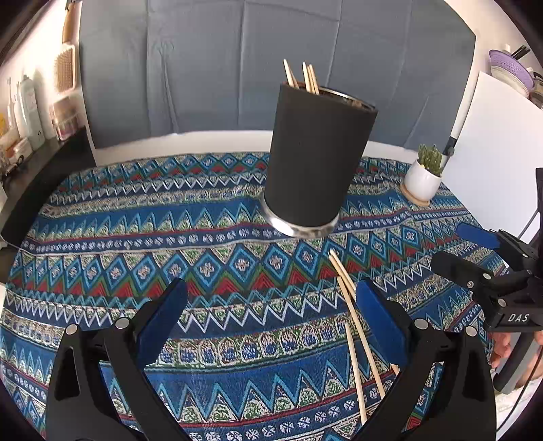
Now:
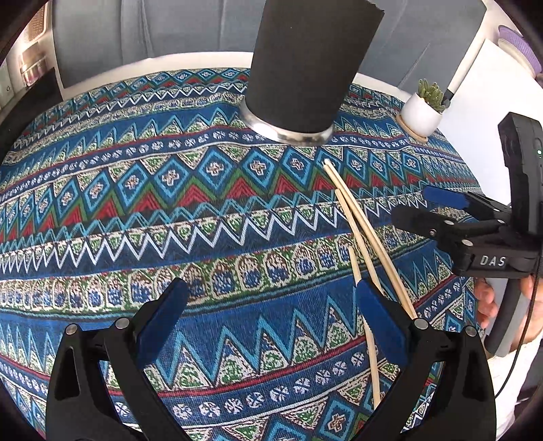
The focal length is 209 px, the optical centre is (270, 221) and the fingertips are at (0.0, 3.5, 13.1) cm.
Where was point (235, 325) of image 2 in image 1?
[257, 380]
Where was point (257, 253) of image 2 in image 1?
[274, 331]
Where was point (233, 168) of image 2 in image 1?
[256, 264]
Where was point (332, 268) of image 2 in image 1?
[331, 340]
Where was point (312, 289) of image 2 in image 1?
[315, 356]
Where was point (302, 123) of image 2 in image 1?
[311, 218]
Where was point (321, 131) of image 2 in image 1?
[328, 222]
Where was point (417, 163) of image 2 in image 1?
[416, 235]
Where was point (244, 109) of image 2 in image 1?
[263, 203]
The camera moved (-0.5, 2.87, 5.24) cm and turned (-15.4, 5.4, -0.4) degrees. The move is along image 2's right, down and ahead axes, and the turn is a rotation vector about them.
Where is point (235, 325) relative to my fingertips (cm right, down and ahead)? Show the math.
In image 1: (257, 380)
Lens distortion: too large to triangulate
Depth by eye: about 10.9 cm
Right of the camera: about -2.1 cm
Down from the camera: about 6.0 cm
Offset = (right, down, depth) - fingertips = (-2.1, 6.0, 10.9) - (0.0, 3.5, 13.1) = (-2.1, 2.5, -2.2) cm
Between the fingers? no
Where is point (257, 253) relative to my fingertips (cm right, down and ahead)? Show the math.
In image 1: (274, 331)
Lens distortion: too large to triangulate
Depth by eye: about 13.4 cm
Right of the camera = (x - centre x) * depth / focal length = (257 - 270) * 13.4 / 209 = -0.8 cm
Down from the camera = (y - centre y) * depth / focal length = (253 - 221) * 13.4 / 209 = 2.1 cm
Offset = (right, down, depth) - fingertips = (-0.8, 2.1, 13.4) - (0.0, 3.5, 13.1) = (-0.8, -1.4, 0.3) cm
Between the fingers? maybe
